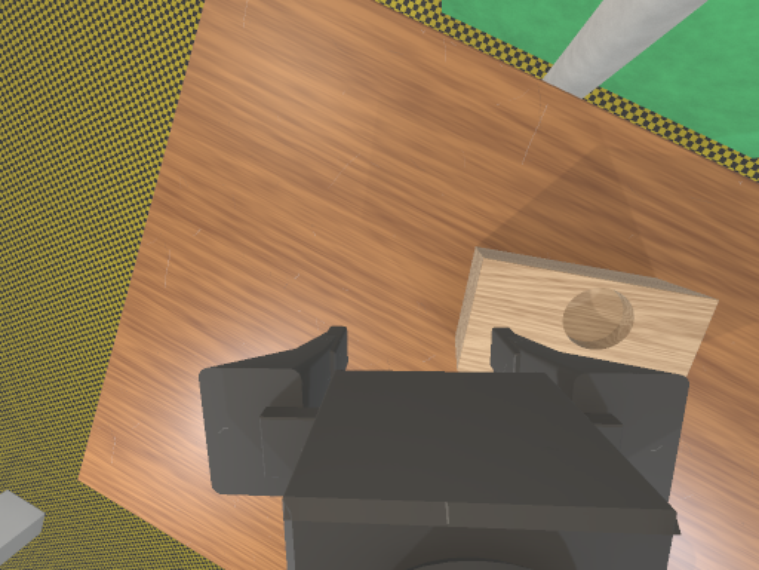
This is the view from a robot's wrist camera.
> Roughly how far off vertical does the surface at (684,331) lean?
approx. 90°
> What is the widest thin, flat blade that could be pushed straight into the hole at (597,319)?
approx. 4.2 cm
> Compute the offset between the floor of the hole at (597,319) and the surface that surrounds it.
approx. 1.5 cm
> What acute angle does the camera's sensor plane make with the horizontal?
approx. 17°
